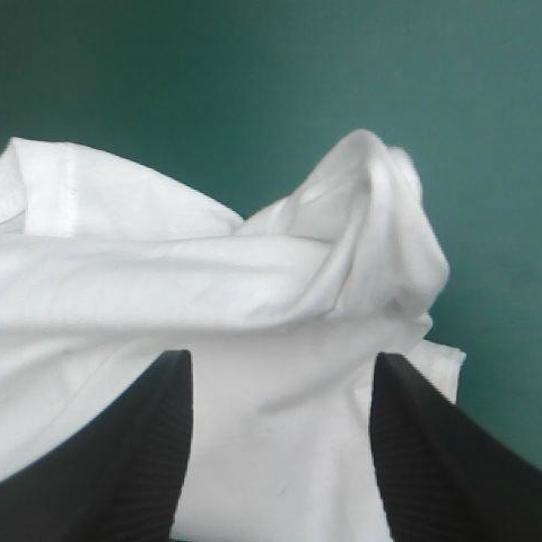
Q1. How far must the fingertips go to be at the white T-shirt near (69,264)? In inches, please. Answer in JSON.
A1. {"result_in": 5.7}

